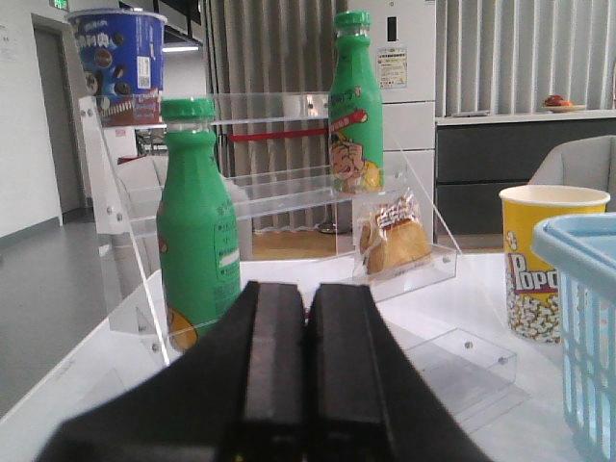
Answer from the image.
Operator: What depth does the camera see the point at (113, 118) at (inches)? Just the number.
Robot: 18.4
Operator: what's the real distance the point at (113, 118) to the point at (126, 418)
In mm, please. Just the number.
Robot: 450
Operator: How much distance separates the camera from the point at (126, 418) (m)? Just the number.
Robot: 0.066
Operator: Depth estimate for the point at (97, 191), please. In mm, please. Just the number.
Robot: 507
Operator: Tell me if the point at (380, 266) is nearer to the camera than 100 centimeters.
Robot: yes
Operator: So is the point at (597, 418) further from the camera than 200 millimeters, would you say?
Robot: yes
